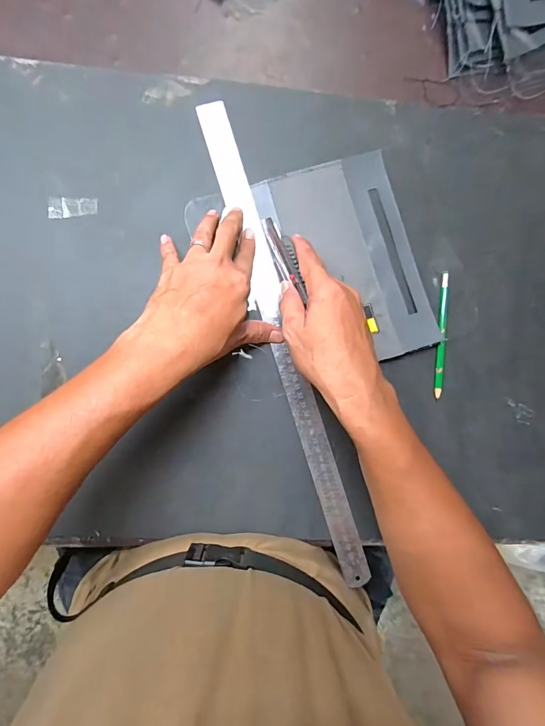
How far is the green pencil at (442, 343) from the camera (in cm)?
39.9
